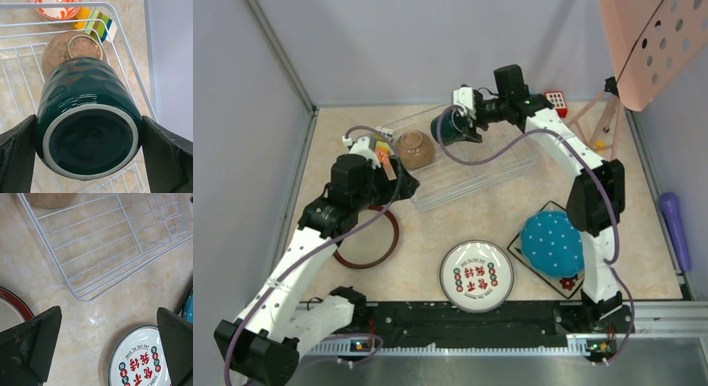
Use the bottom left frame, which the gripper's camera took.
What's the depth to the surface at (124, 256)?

About 40.6 cm.

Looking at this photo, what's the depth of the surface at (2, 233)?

I'd say 31.0 cm.

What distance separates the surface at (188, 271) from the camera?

Estimated at 49.0 cm.

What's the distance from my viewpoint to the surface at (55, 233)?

Its depth is about 34.6 cm.

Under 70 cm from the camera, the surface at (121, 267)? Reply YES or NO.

YES

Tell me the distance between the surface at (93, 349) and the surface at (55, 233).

I'd say 24.7 cm.

